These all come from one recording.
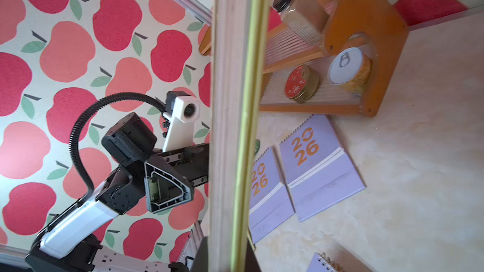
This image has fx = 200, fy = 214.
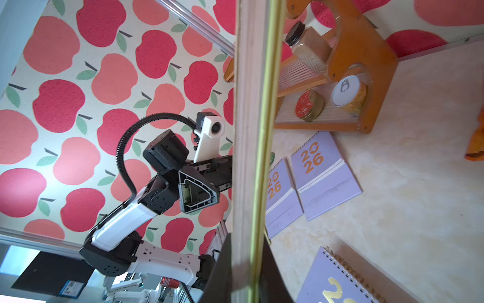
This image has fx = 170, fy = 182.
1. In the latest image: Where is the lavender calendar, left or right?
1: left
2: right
2: right
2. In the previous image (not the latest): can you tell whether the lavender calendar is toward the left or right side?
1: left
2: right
2: right
